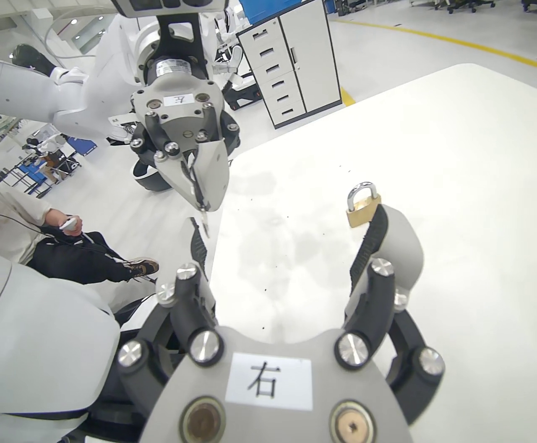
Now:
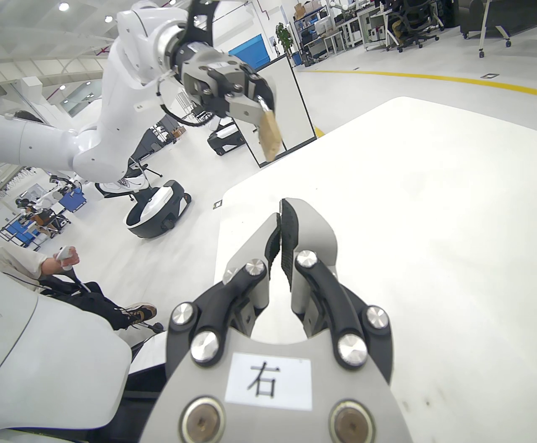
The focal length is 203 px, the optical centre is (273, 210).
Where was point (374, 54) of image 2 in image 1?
[420, 12]
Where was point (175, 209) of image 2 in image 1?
hidden
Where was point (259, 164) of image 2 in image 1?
[275, 125]
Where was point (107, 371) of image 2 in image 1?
[92, 349]
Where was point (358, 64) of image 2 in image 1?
[400, 21]
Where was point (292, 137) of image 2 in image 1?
[315, 98]
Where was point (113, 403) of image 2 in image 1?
[98, 383]
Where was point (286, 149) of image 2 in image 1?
[306, 111]
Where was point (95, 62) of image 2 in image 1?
out of view
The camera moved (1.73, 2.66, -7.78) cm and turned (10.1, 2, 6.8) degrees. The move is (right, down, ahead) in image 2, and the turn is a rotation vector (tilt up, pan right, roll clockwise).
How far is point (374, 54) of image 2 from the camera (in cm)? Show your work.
In image 1: (420, 12)
Lens distortion: too large to triangulate
Depth ≈ 424.4 cm
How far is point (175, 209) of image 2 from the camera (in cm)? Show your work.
In image 1: hidden, so can't triangulate
Depth ≈ 226.6 cm
